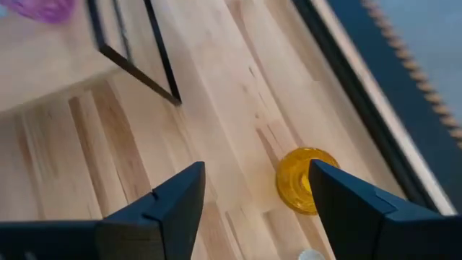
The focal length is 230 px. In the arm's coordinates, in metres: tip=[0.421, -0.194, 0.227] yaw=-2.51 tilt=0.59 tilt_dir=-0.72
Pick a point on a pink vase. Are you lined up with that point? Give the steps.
Pink vase: at (48, 11)
Spot straight below the gripper: (266, 178)
Gap right in the picture ≈ -0.197 m
Gap up in the picture ≈ 0.151 m
Picture right, in the arm's axes = (cos(yaw), sin(yaw)) = (cos(-2.51), sin(-2.51)) = (-0.807, -0.590)
Picture up, in the arm's axes = (-sin(yaw), cos(yaw)) = (0.590, -0.807)
Move = gap right × picture right + gap up × picture up = -0.197 × (-0.807, -0.590) + 0.151 × (0.590, -0.807) = (0.248, -0.006) m
New position = tip + move = (0.421, -0.194) + (0.248, -0.006) = (0.669, -0.200) m
Length of the move = √(0.248² + (-0.006)²) = 0.248 m
Lined up (within 0.02 m)? 0.248 ≥ 0.02, so no
